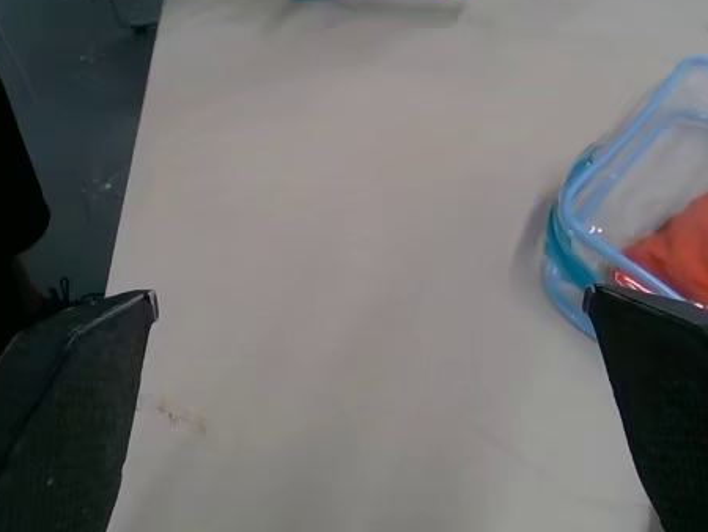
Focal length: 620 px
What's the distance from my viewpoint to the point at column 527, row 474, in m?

0.219m

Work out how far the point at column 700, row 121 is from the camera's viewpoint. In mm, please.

351mm

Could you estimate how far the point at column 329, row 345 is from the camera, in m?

0.258m

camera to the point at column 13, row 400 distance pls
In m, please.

0.062m

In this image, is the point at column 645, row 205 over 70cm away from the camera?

no

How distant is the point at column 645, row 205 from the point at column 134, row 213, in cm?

25.5cm

